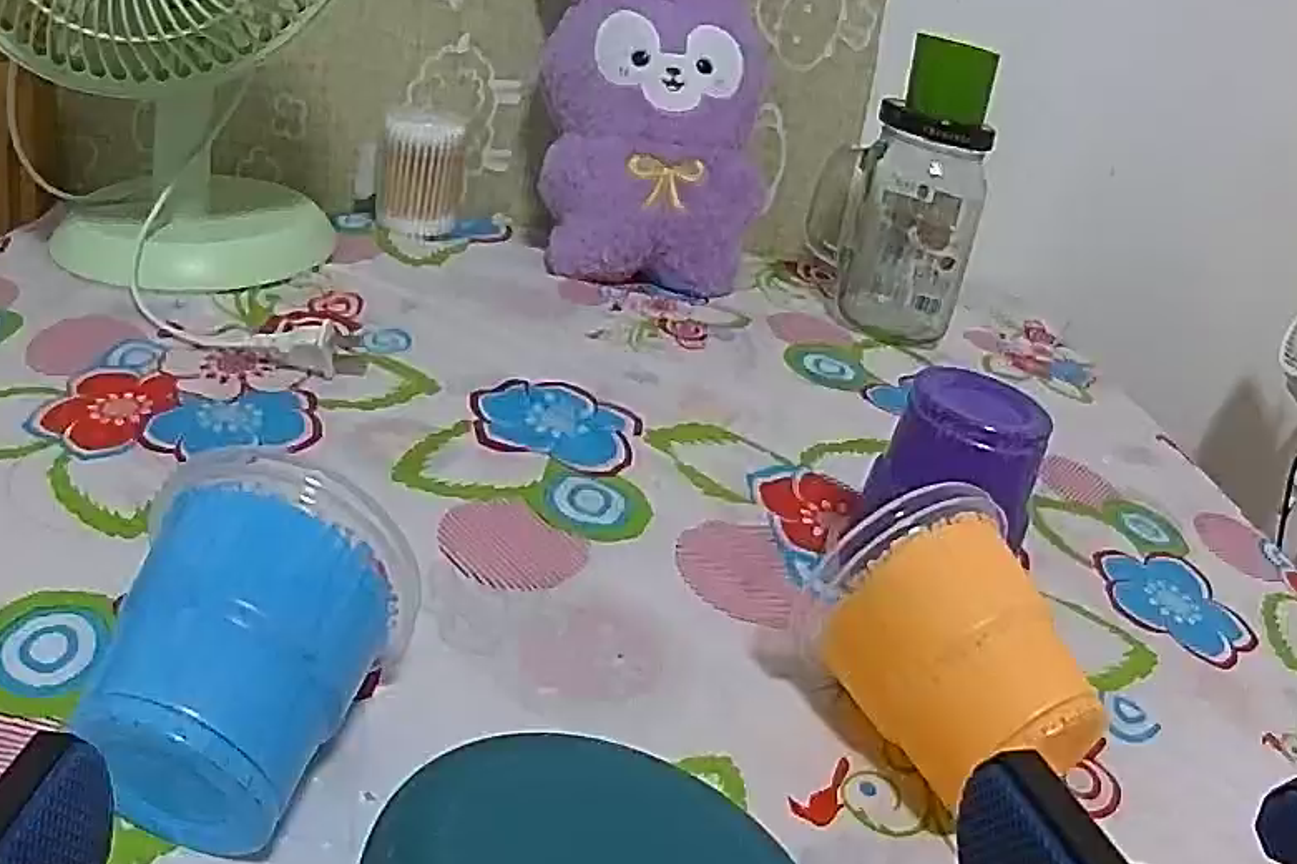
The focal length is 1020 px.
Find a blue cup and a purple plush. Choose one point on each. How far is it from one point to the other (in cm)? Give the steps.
Blue cup: pixel (273, 590), depth ~ 22.7 cm
Purple plush: pixel (651, 72), depth ~ 56.5 cm
Offset across the image ~ 28.2 cm
Depth offset = 56.5 - 22.7 = 33.8 cm
Total distance = sqrt(offset across the image**2 + depth offset**2) = sqrt(28.2**2 + 33.8**2) = 44.0 cm
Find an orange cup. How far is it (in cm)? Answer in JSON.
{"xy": [929, 620], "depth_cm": 25.6}
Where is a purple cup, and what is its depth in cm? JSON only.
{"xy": [965, 424], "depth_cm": 31.3}
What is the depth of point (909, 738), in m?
0.259
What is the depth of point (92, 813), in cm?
10.4
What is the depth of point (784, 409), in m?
0.483
